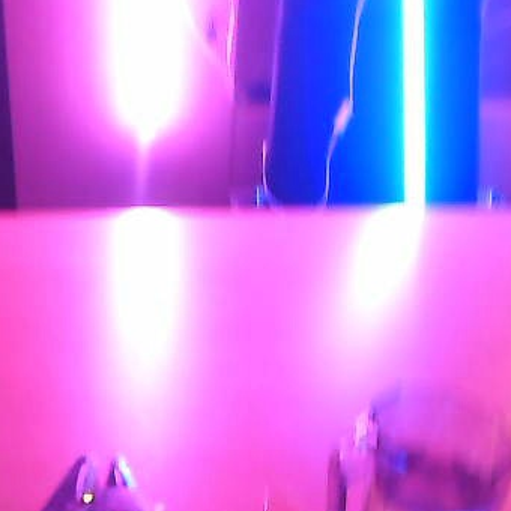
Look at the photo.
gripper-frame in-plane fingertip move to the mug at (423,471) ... right by 15.2 cm, then down by 23.9 cm
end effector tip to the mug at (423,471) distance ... 35.1 cm
